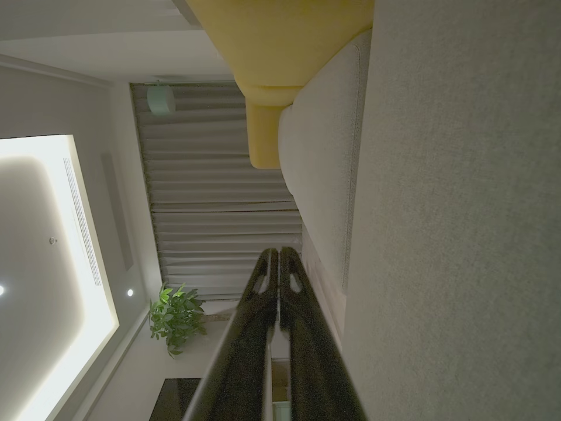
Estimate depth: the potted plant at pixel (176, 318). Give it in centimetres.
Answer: 332.0 cm
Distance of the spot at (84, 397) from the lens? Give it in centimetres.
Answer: 263.3 cm
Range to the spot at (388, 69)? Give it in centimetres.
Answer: 28.6 cm
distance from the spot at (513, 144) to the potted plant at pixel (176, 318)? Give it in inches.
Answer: 145.7 in
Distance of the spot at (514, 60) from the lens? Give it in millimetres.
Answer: 139 mm
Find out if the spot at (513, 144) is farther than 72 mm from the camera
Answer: Yes
